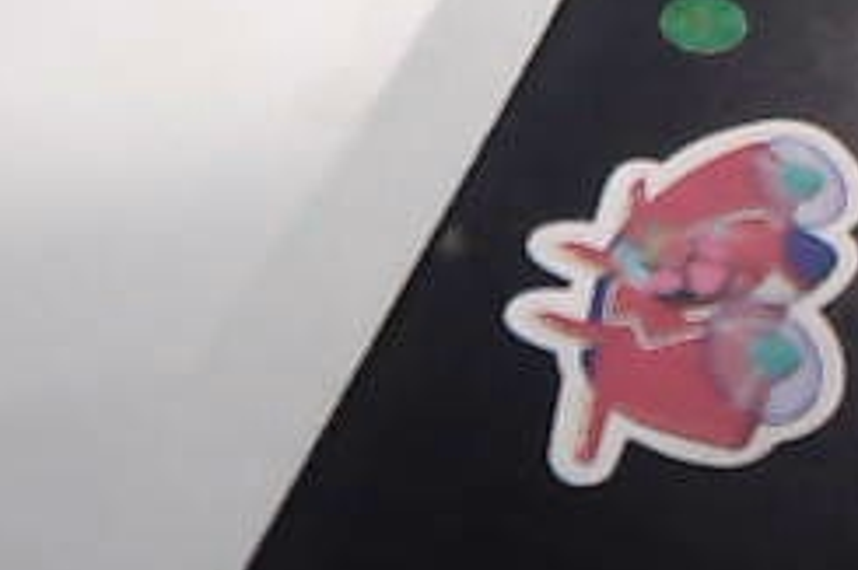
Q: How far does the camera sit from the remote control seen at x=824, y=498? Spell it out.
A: one hundred forty-seven millimetres
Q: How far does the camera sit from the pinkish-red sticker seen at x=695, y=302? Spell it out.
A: one hundred sixty-one millimetres
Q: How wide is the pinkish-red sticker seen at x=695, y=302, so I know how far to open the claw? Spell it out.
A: thirty-four millimetres
